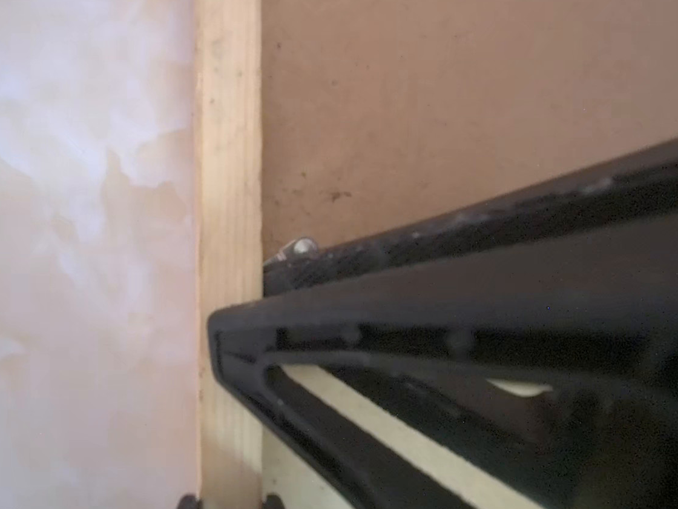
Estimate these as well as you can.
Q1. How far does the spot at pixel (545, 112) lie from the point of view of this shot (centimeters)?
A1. 14.4 centimeters.

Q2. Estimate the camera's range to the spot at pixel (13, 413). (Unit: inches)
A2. 3.3 inches.

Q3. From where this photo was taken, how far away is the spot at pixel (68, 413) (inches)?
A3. 3.5 inches.

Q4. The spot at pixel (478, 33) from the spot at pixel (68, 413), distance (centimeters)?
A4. 15.1 centimeters.

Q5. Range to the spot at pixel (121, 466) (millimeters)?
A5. 94 millimeters.

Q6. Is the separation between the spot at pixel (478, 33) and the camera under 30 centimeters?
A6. Yes.

